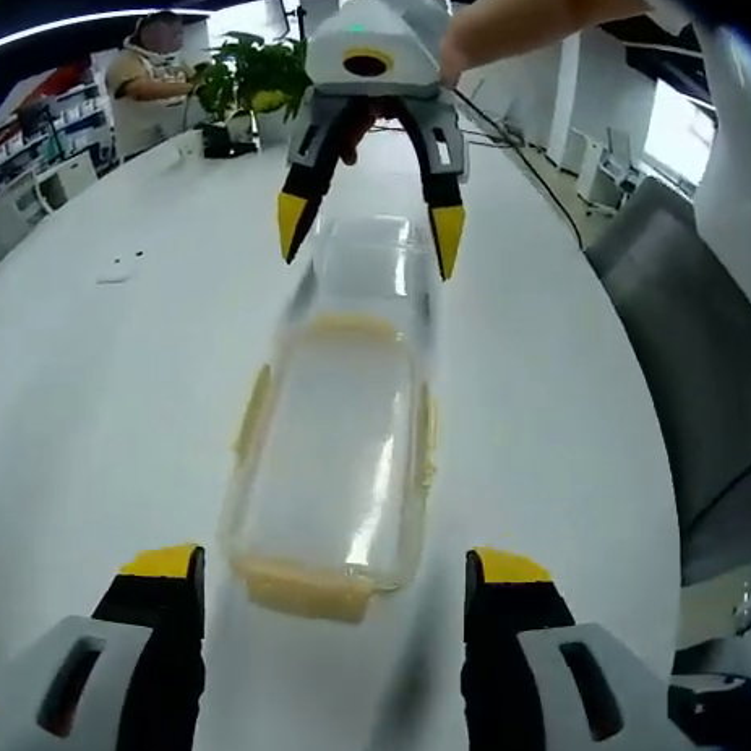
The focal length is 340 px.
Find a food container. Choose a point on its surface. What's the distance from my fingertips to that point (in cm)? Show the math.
Where the fingertips would meet: pixel (329, 526), depth ≈ 12.4 cm
Food container: pixel (321, 531), depth ≈ 17.9 cm
Forward = object depth - fingertip depth = 17.9 - 12.4 = 5.5 cm
Right of the fingertips ≈ -0.5 cm
Down from the fingertips ≈ 2.5 cm
Total distance = sqrt(forward^2 + right^2 + down^2) = sqrt(5.5^2 + (-0.5)^2 + 2.5^2) = 6.1 cm
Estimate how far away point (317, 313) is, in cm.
27.8
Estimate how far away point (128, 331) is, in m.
0.279
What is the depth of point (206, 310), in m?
0.287
